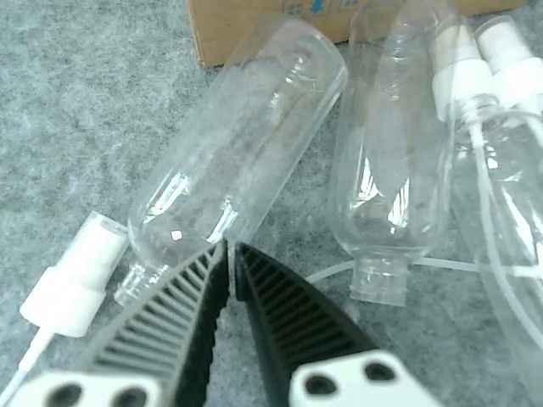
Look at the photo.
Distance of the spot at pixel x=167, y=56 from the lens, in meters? Roughly 0.190 m from the viewpoint.
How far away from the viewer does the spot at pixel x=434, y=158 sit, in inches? Looks like 5.9 in.
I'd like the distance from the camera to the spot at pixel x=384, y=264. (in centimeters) Somewhere near 14.6 cm.
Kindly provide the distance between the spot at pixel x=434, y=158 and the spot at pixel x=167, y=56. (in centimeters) About 13.4 cm, straight-line.
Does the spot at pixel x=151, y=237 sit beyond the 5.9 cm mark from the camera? Yes.
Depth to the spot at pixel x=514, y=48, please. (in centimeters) About 18.8 cm from the camera.
